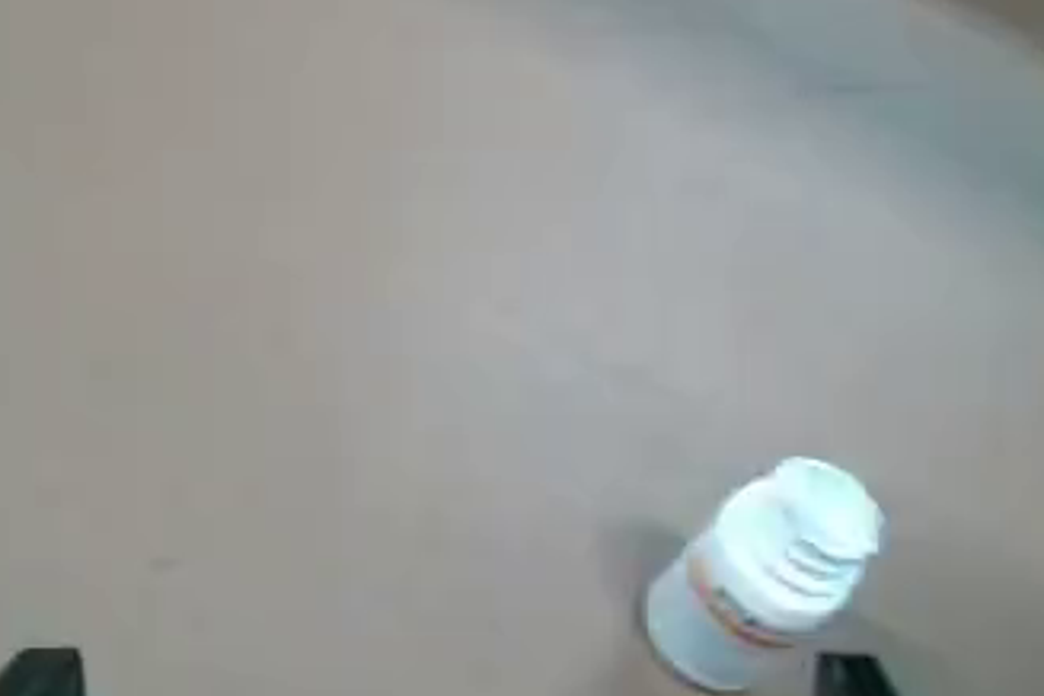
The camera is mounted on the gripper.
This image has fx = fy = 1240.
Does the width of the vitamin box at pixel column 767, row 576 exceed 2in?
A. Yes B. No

B

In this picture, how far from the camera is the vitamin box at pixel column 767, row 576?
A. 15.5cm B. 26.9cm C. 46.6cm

B

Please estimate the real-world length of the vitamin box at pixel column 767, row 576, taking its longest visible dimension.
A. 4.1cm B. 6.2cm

B

